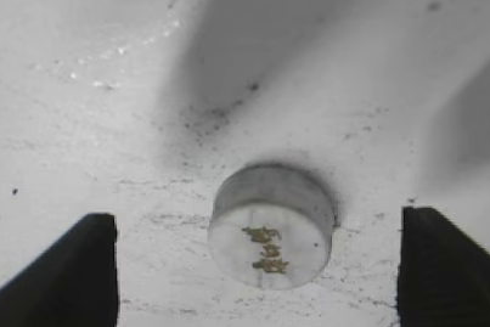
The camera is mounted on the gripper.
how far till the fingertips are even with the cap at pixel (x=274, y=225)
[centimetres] 1 cm
